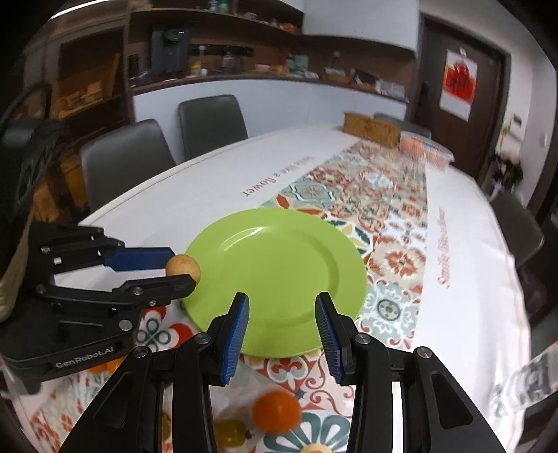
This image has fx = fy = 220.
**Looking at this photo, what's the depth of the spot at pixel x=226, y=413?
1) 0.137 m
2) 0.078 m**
1

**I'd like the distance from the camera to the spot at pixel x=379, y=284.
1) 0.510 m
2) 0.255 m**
2

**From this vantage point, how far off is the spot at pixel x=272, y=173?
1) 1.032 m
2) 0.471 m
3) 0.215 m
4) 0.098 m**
2

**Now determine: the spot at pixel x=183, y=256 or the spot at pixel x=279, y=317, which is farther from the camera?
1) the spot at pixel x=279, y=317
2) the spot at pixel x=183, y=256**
1

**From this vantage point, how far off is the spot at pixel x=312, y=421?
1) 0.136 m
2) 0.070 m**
1

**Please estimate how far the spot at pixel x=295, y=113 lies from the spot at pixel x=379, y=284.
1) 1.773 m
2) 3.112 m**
1

